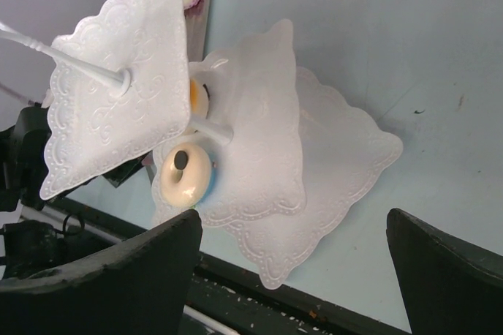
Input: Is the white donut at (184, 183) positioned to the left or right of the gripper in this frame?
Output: left
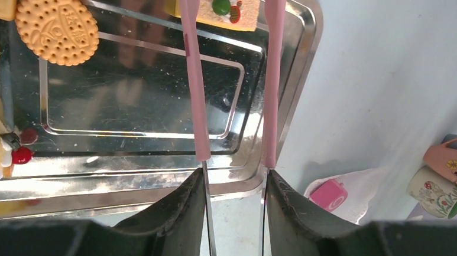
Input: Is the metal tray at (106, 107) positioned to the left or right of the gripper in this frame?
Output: left
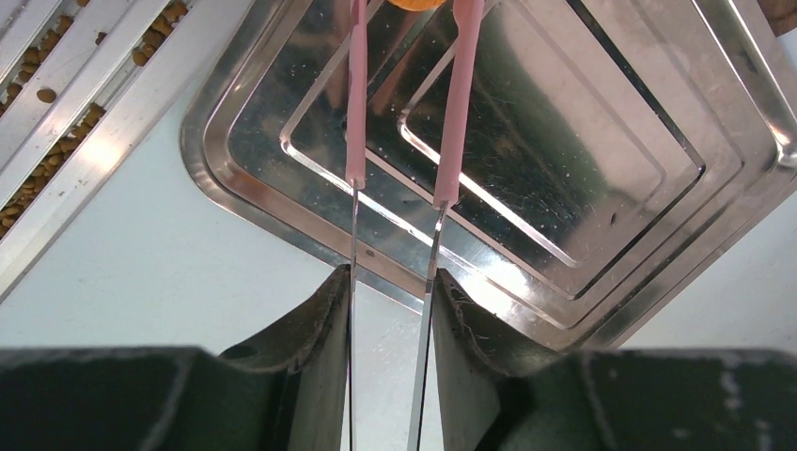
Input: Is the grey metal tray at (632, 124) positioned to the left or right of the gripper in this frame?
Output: right
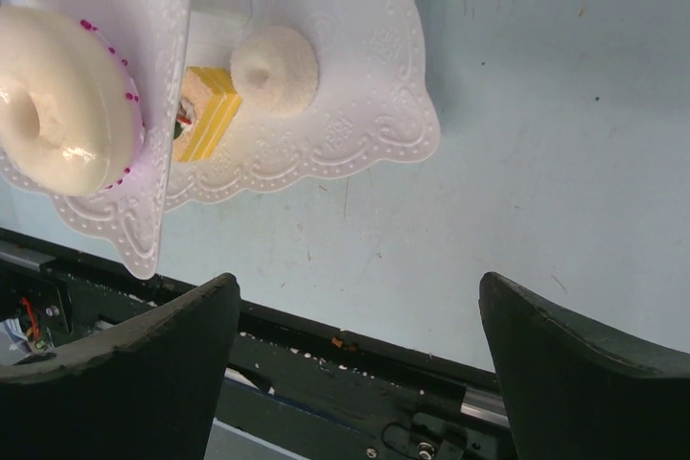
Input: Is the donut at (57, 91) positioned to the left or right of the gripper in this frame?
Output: left
